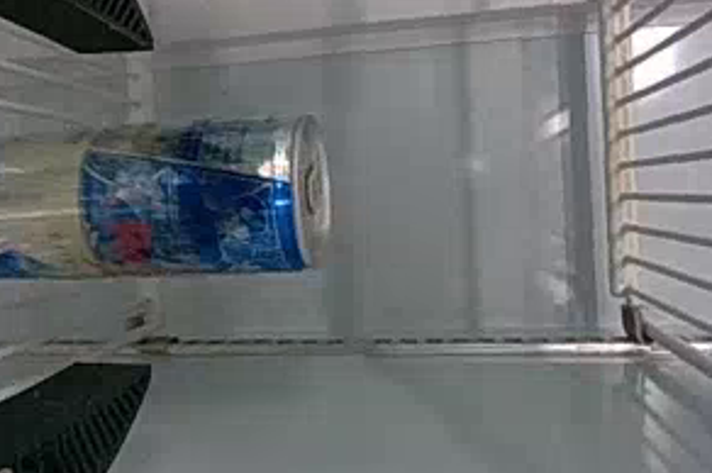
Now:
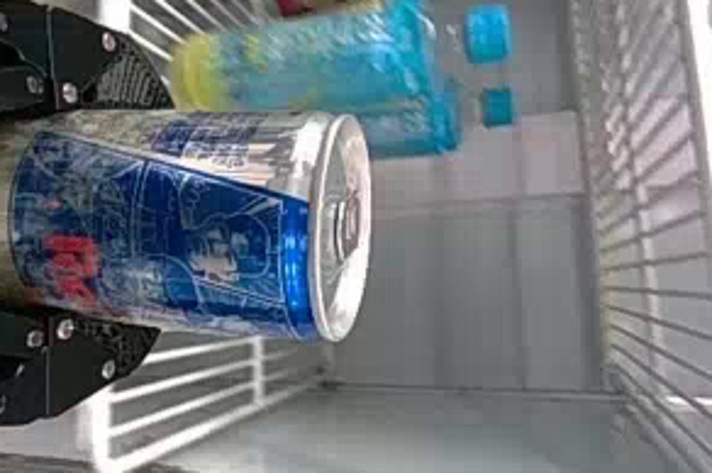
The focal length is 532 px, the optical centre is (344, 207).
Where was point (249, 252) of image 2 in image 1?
moved
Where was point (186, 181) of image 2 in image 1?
moved
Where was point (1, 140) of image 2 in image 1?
moved
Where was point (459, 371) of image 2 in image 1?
[373, 310]
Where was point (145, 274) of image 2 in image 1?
moved
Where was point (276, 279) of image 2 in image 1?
moved
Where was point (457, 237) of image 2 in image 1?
[370, 89]
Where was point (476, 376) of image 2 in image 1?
[400, 317]
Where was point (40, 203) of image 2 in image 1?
moved
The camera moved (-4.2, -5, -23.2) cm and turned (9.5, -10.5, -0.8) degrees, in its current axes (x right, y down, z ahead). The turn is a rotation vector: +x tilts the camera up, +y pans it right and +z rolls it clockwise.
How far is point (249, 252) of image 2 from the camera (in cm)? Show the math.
Match in image 1: it moved, so can't triangulate
Depth by eye ≈ 11.0 cm
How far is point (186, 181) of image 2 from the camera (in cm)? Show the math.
Match in image 1: it moved, so can't triangulate
Depth by eye ≈ 11.5 cm
